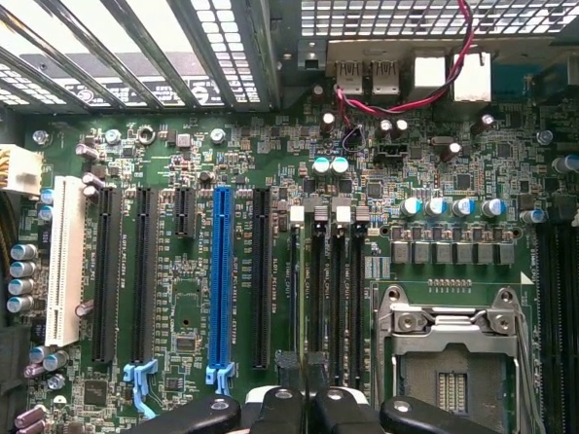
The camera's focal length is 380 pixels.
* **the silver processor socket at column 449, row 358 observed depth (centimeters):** 19
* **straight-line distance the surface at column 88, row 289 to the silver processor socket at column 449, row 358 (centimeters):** 19
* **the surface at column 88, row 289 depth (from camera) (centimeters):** 20
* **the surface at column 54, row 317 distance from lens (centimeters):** 19
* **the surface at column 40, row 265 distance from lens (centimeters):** 20
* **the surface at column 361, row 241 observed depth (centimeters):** 20
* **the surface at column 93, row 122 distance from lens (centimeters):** 21
